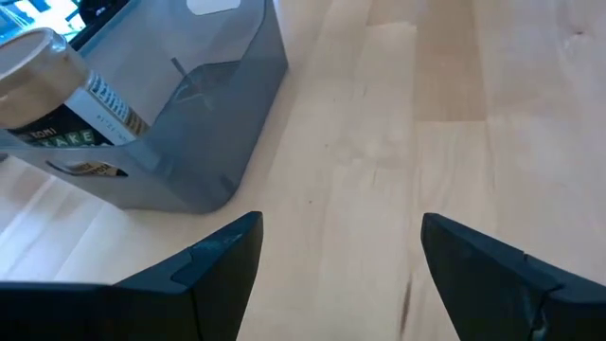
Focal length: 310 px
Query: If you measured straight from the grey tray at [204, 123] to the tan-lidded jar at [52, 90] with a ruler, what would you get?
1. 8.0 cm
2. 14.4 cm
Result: 1
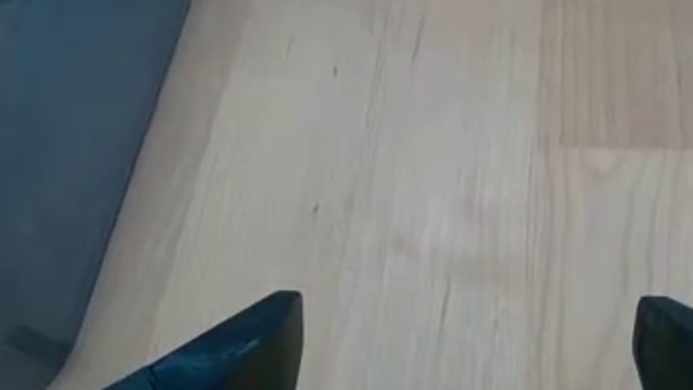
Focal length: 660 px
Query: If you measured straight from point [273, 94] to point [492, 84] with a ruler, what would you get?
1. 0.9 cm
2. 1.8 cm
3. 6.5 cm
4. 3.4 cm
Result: 3
